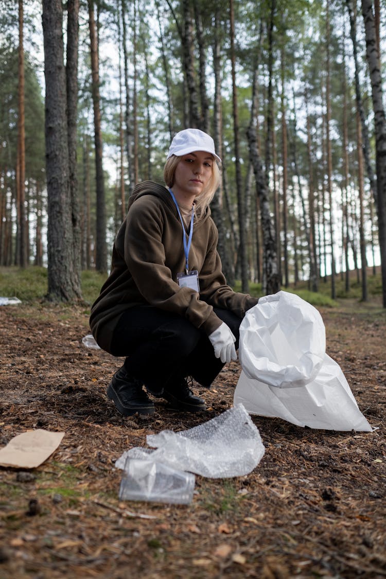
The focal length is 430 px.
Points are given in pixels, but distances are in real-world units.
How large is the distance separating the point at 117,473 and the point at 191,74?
1066 cm

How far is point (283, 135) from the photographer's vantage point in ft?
60.5

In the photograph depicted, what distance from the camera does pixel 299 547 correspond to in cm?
135

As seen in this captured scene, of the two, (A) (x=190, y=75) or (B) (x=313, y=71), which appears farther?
(B) (x=313, y=71)

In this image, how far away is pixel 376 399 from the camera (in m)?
3.31

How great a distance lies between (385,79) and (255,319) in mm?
13614

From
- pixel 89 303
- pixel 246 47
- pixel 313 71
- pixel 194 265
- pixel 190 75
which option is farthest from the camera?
pixel 313 71

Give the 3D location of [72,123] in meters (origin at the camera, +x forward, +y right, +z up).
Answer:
(7.98, -2.24, 3.07)

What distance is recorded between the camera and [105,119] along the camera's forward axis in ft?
60.5

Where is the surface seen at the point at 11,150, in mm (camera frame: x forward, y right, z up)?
(19984, -8429, 6456)

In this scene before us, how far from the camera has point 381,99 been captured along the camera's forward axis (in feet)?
31.4

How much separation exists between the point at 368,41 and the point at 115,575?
1109 centimetres

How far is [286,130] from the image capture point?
20172mm

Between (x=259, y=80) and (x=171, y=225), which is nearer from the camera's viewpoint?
(x=171, y=225)

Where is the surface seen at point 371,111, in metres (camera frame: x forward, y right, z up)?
(16.78, 6.98, 6.93)

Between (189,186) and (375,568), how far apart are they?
199cm

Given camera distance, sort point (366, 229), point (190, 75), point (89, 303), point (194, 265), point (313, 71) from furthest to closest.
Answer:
point (366, 229) > point (313, 71) > point (190, 75) > point (89, 303) > point (194, 265)

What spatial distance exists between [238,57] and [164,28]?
5322mm

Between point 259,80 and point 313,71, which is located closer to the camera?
point 259,80

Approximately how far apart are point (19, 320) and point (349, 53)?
1559cm

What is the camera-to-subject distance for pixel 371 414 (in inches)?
115

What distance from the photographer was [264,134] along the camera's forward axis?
1773 cm

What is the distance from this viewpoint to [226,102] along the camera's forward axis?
60.1 ft
